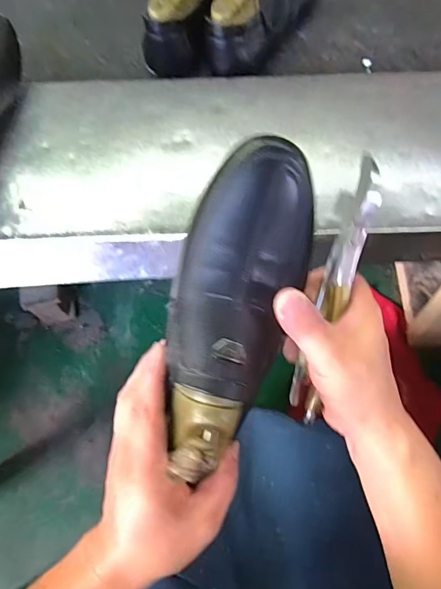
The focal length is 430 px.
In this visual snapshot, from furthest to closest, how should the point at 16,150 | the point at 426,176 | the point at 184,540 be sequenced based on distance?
the point at 16,150, the point at 426,176, the point at 184,540

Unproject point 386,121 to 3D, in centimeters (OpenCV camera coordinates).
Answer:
(18.7, -19.2, 49.4)

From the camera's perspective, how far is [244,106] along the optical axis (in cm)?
50.6

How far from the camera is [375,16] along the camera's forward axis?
0.627 m

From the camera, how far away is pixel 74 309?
1121mm

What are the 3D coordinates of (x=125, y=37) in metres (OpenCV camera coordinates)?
(-0.125, -0.345, 0.638)

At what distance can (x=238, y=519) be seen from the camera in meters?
0.500

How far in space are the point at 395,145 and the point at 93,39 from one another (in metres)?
0.430

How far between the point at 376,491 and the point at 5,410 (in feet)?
3.248

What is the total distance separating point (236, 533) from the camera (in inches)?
19.29

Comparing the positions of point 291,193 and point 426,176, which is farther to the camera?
point 426,176

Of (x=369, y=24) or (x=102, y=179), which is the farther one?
(x=369, y=24)

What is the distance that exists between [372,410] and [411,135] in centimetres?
34.7

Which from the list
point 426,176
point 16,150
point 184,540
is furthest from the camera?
point 16,150

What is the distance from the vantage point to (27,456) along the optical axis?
1035 mm

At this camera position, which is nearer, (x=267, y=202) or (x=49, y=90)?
(x=267, y=202)

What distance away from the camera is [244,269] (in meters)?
0.280

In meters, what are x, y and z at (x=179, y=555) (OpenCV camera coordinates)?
(-0.027, 0.173, 0.271)

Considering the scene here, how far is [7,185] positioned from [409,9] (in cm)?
58.0

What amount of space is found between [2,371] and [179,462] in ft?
3.237

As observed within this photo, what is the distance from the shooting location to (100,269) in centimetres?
45.6

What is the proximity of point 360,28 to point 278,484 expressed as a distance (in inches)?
24.47

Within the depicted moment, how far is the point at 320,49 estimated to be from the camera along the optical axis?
2.006 ft
